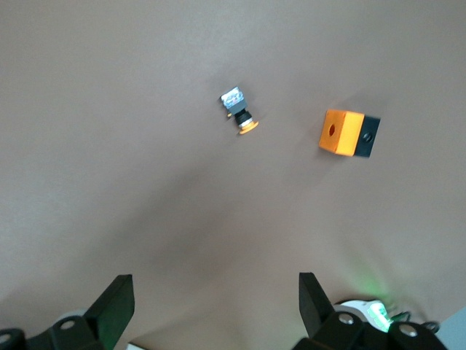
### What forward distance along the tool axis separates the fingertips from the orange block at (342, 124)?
32.4 centimeters

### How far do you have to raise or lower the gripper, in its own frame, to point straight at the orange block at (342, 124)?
11.0 centimeters up

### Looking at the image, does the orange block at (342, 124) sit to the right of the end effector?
Yes

